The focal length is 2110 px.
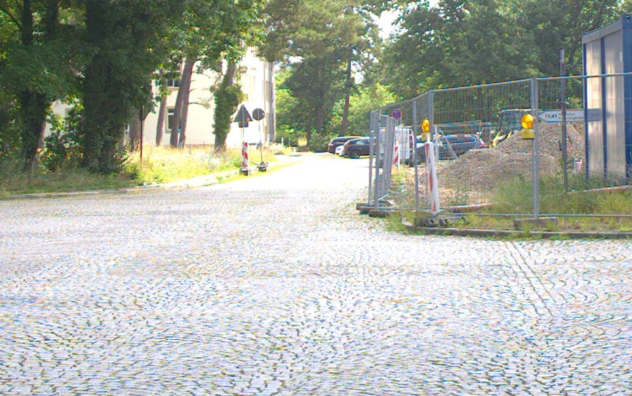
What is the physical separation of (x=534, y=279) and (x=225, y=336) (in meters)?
6.06

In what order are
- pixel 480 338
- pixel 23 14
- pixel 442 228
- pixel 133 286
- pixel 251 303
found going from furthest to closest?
pixel 23 14
pixel 442 228
pixel 133 286
pixel 251 303
pixel 480 338

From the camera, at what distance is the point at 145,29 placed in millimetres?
69438

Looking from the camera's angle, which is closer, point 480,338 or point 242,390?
point 242,390

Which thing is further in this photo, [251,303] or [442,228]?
[442,228]

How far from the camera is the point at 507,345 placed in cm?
1483

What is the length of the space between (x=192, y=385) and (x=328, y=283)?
8109mm

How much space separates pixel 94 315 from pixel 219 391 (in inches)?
196

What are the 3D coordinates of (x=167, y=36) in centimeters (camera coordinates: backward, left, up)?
(-6492, 456, 493)

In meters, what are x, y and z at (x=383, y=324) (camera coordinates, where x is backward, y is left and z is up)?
(-16.50, -0.53, -0.97)

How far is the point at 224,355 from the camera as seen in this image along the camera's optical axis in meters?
14.3

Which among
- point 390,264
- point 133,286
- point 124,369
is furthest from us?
point 390,264

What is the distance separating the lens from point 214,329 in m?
16.0

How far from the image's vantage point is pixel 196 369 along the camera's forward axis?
44.1ft

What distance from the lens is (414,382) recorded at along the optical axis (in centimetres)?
1262

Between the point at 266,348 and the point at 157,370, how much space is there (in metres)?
1.56

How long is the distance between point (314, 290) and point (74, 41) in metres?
45.3

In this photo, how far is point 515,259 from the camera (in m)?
23.7

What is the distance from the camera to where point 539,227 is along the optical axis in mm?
27908

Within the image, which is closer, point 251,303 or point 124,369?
point 124,369

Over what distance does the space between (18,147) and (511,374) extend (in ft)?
174

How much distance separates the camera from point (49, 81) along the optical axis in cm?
6271

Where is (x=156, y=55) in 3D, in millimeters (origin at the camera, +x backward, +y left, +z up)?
(-65719, 4942, 4376)
